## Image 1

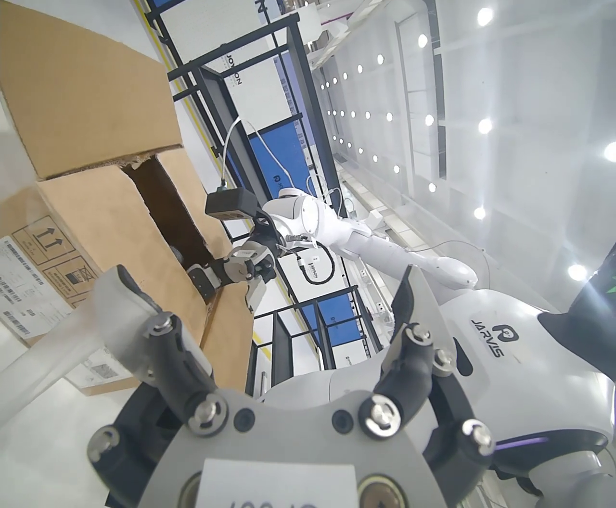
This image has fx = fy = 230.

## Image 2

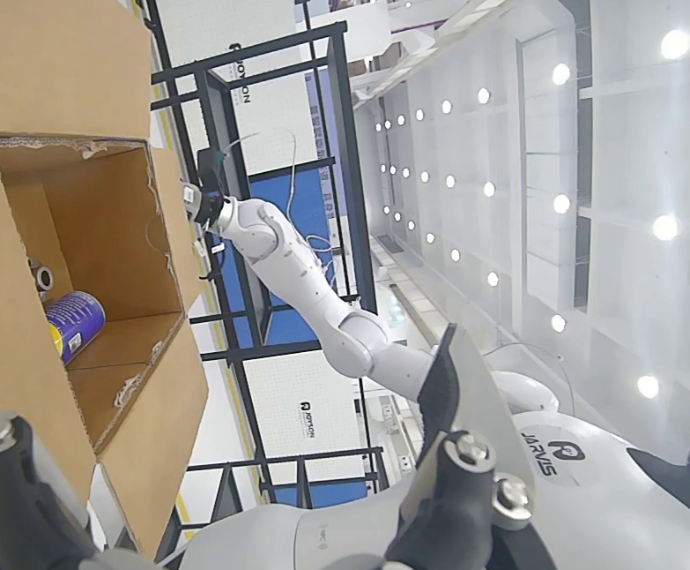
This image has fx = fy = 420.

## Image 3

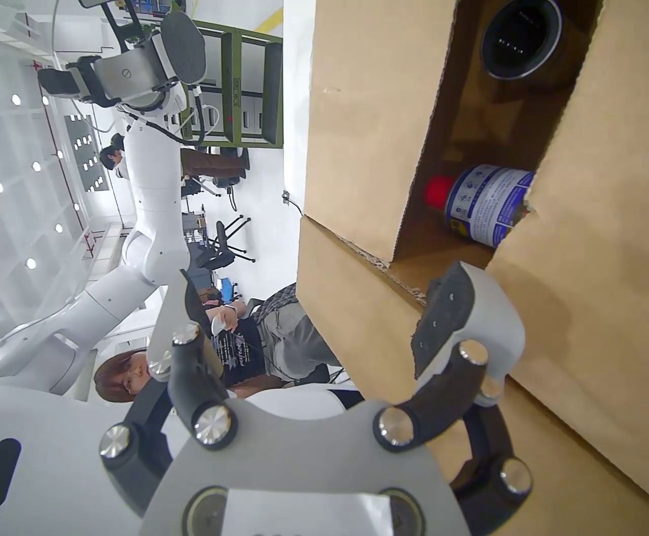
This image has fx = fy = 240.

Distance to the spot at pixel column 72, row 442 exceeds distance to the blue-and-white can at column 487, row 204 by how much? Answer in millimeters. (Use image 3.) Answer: 60
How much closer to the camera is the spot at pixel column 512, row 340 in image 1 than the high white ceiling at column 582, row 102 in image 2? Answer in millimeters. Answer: 4634
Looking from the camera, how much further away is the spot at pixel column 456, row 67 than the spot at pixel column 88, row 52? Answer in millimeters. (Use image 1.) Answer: 3444
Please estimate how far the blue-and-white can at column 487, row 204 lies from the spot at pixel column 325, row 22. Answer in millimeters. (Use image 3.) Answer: 190
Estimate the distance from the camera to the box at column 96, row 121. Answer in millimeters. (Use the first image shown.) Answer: 204
